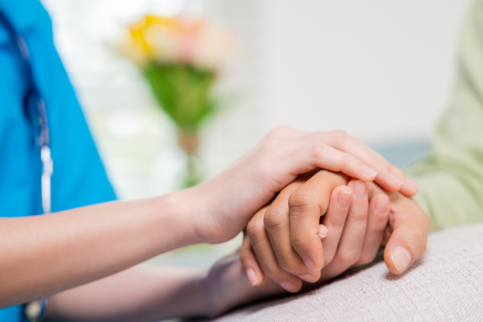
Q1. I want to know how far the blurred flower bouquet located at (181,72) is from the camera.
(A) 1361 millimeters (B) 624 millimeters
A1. A

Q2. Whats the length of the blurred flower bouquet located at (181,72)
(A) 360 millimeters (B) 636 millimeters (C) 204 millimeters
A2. A

